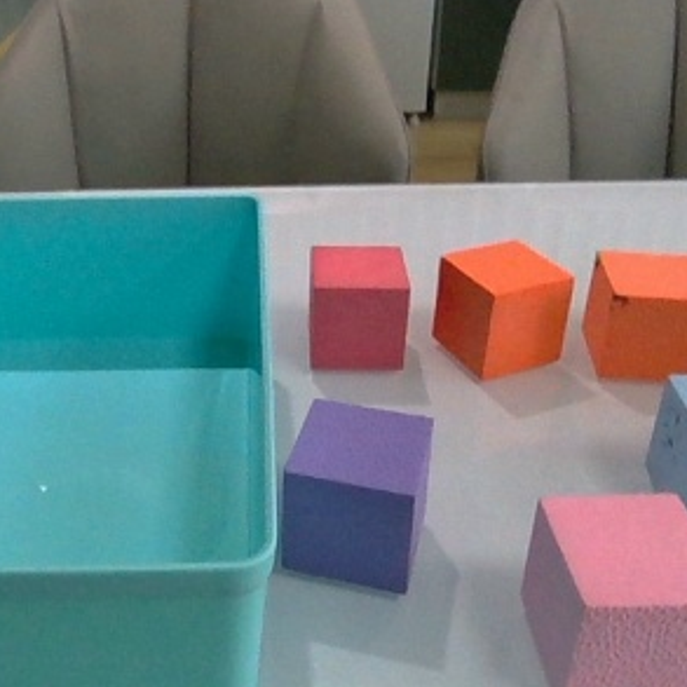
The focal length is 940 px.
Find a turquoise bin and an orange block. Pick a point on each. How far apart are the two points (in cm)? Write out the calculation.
Turquoise bin: at (29, 373), depth ~ 58.8 cm
Orange block: at (502, 296), depth ~ 54.5 cm
Gap in the image plane ~ 28.9 cm
Depth gap = 58.8 - 54.5 = 4.3 cm
Straight-line distance = sqrt(gap in the image plane**2 + depth gap**2) = sqrt(28.9**2 + 4.3**2) = 29.2 cm
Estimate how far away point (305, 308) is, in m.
0.665
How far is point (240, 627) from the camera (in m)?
0.319
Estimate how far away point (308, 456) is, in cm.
41.5
